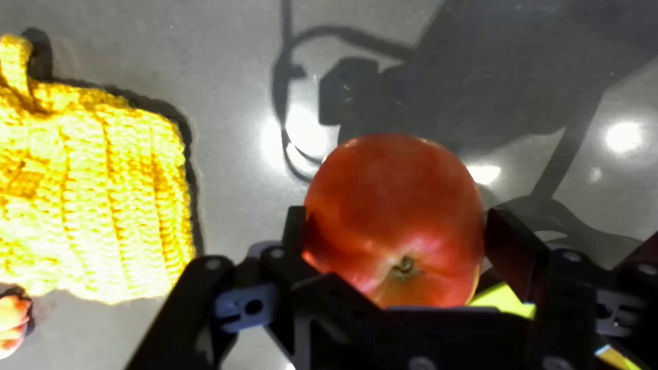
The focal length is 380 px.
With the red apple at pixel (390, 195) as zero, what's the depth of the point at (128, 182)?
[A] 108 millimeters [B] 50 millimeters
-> [A] 108 millimeters
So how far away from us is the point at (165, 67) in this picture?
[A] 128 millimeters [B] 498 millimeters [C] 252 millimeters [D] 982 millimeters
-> [C] 252 millimeters
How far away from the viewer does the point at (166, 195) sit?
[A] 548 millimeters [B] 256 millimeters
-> [B] 256 millimeters
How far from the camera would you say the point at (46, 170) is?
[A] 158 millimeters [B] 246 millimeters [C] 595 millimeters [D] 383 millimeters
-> [B] 246 millimeters
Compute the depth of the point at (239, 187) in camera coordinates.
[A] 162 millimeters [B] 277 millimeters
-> [B] 277 millimeters
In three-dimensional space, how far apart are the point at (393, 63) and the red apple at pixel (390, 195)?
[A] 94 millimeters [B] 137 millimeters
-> [B] 137 millimeters
